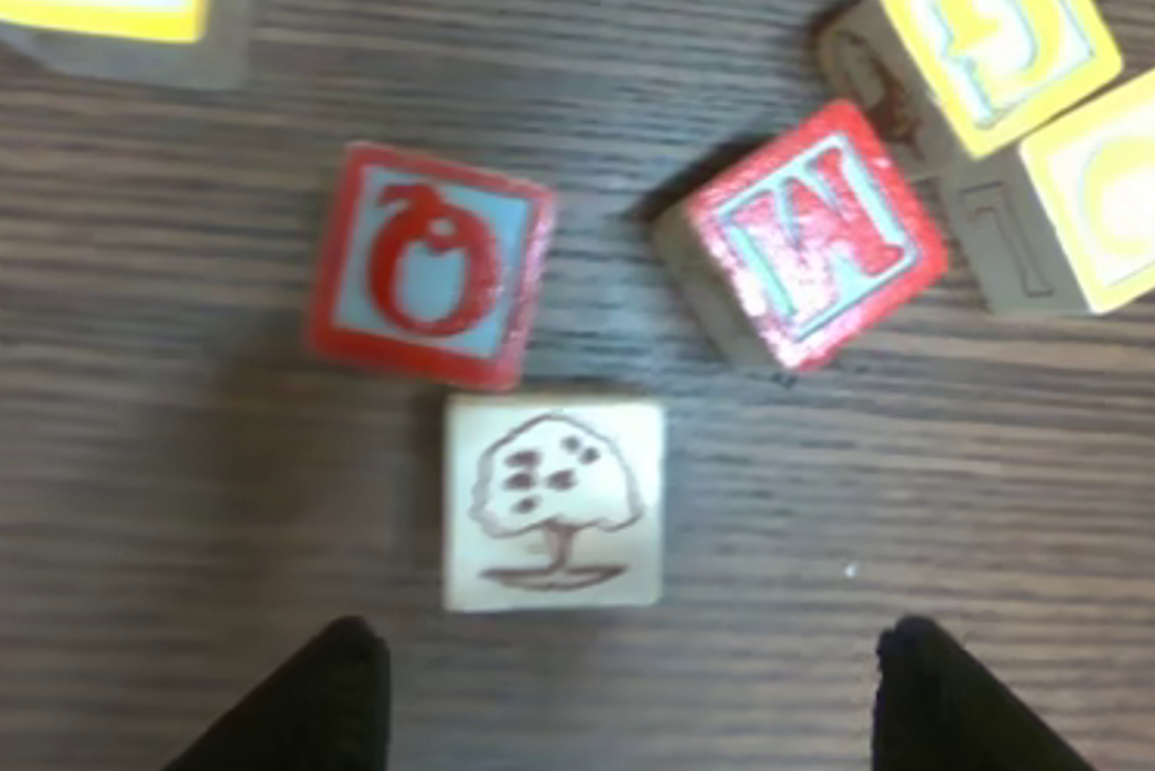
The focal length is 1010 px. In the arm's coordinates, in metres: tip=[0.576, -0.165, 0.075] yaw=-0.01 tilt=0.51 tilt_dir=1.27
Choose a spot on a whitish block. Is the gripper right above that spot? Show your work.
Whitish block: at (555, 456)
Spot straight below the gripper: (556, 566)
Error right in the image ≈ 0.000 m
Error up in the image ≈ 0.015 m
Image right, in the arm's axes = (cos(yaw), sin(yaw)) = (cos(-0.01), sin(-0.01)) = (1.000, -0.010)
Image up, in the arm's axes = (-sin(yaw), cos(yaw)) = (0.010, 1.000)
Move = error right × image right + error up × image up = 0.000 × (1.000, -0.010) + 0.015 × (0.010, 1.000) = (0.000, 0.015) m
Target = tip + move = (0.576, -0.165) + (0.000, 0.015) = (0.576, -0.150) m
Distance to move = √(0.000² + 0.015²) = 0.015 m
Lined up (within 0.02 m)? 0.015 < 0.02, so yes
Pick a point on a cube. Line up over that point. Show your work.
Cube: at (803, 243)
Spot straight below the gripper: (556, 566)
Error right in the image ≈ 0.036 m
Error up in the image ≈ 0.045 m
Image right, in the arm's axes = (cos(yaw), sin(yaw)) = (cos(-0.01), sin(-0.01)) = (1.000, -0.010)
Image up, in the arm's axes = (-sin(yaw), cos(yaw)) = (0.010, 1.000)
Move = error right × image right + error up × image up = 0.036 × (1.000, -0.010) + 0.045 × (0.010, 1.000) = (0.036, 0.045) m
Target = tip + move = (0.576, -0.165) + (0.036, 0.045) = (0.612, -0.120) m
Distance to move = √(0.036² + 0.045²) = 0.058 m
Already lined up (within 0.02 m)? 0.058 ≥ 0.02, so no
